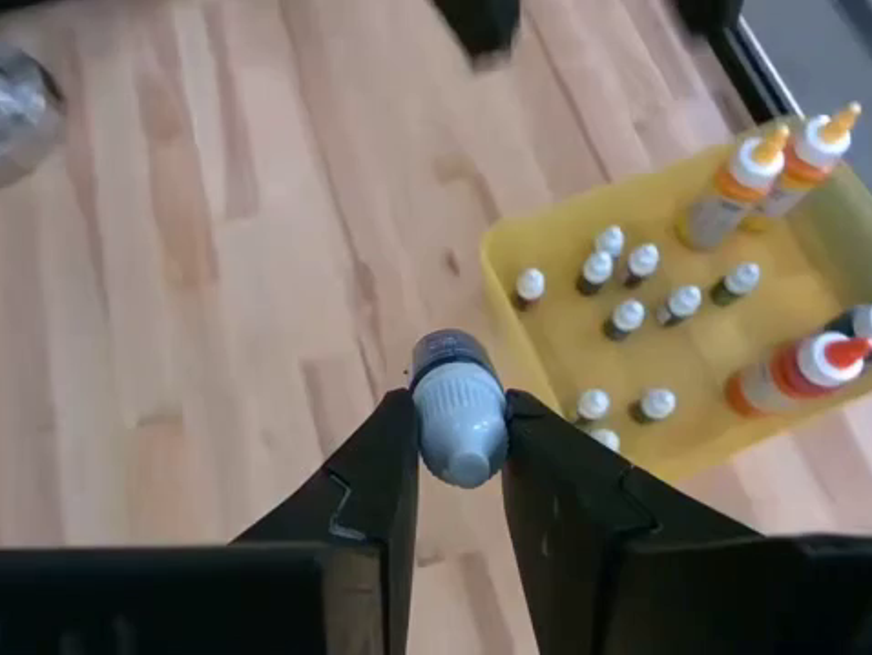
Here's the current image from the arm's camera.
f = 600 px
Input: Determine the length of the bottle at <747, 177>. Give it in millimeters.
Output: Best guess, 106 mm.
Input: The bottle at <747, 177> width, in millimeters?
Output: Somewhere near 32 mm.
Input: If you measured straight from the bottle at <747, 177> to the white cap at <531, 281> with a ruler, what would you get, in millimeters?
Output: About 147 mm apart.
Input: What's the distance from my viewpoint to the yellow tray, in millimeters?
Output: 429 mm or so.
